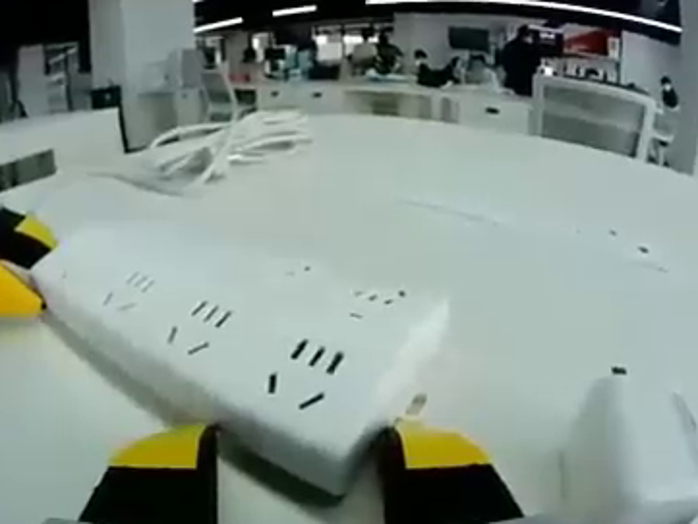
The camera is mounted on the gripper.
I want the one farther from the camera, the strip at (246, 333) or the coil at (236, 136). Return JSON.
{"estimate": "coil"}
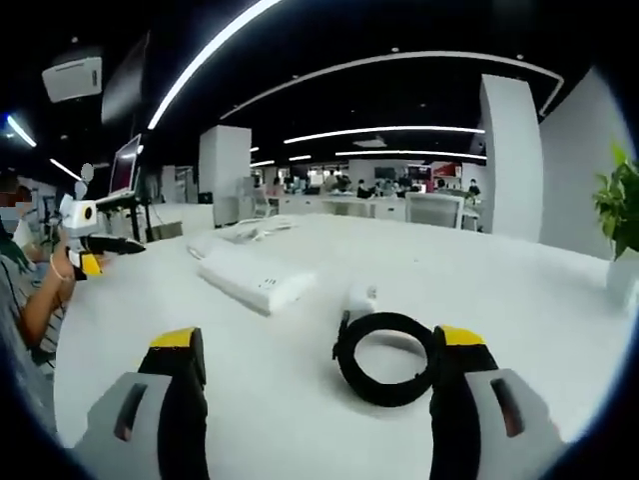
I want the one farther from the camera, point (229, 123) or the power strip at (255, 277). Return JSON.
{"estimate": "point (229, 123)"}
